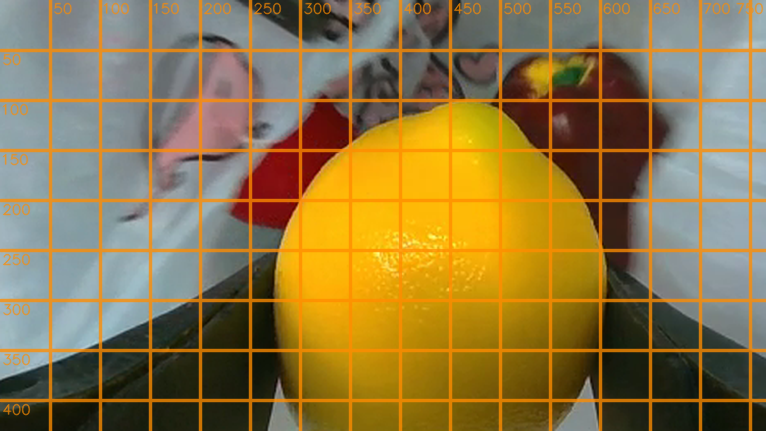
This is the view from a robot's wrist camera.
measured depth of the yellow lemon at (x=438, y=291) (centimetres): 10.6
